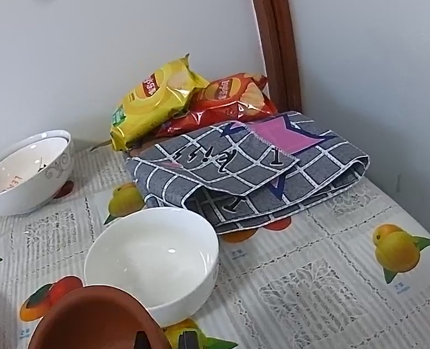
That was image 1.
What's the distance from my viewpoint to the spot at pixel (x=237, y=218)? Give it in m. 0.363
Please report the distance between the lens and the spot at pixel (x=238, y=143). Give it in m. 0.461
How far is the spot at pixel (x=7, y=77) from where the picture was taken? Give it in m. 0.532
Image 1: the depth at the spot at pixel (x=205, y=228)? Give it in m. 0.307
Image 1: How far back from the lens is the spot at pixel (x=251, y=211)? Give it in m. 0.370
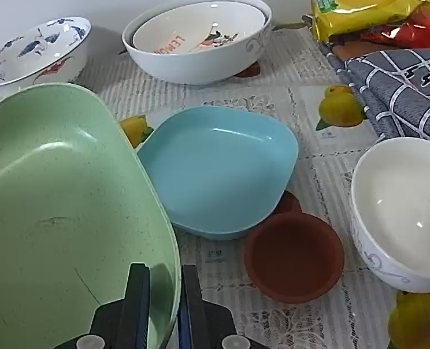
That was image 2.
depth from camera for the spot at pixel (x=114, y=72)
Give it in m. 0.504
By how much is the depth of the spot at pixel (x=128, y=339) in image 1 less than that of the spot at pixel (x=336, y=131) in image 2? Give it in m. 0.247
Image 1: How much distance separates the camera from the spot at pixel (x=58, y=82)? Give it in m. 0.578
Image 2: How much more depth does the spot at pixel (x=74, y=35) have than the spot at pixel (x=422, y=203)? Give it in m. 0.234
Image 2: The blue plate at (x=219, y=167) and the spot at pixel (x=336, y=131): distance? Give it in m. 0.132
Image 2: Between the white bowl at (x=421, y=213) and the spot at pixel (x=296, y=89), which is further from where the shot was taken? spot at pixel (x=296, y=89)
